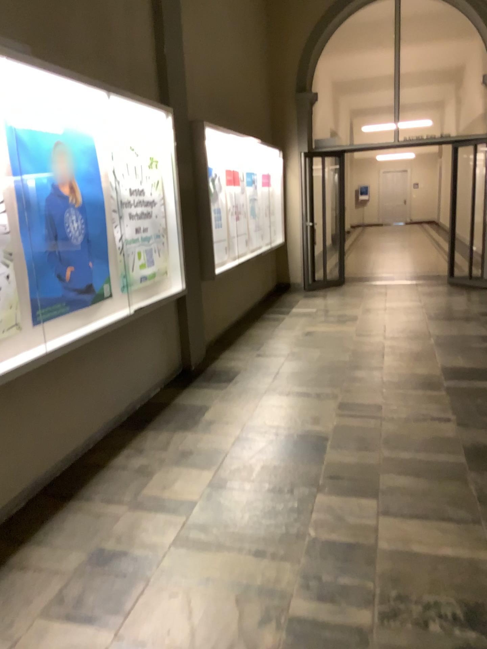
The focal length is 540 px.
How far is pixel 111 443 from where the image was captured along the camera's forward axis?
3412 mm

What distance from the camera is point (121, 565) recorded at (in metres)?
2.25

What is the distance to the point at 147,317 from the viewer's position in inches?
163

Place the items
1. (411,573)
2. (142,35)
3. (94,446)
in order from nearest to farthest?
(411,573) → (94,446) → (142,35)

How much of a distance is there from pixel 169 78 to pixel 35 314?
2601mm

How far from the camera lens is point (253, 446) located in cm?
326

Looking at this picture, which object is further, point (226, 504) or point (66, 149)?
point (66, 149)

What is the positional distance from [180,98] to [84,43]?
134 centimetres

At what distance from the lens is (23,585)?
2.15m

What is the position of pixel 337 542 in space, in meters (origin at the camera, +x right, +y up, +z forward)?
(0.41, -0.97, 2.33)

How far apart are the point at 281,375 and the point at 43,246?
2.31 metres

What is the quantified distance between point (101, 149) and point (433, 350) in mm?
3332

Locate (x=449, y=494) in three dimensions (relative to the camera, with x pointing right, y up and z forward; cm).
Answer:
(102, -87, 264)

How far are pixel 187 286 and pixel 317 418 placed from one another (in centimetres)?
172

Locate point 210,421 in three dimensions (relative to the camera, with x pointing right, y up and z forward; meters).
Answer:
(-0.22, -0.71, 3.68)

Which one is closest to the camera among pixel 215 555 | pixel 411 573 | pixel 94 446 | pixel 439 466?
pixel 411 573

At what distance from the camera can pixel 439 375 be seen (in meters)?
4.30

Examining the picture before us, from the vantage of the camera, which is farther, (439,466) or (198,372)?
(198,372)

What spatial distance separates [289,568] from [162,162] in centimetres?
318

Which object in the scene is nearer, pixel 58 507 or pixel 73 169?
pixel 58 507

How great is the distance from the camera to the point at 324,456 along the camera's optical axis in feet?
10.1

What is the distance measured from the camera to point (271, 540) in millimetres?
2365

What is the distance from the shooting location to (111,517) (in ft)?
8.52
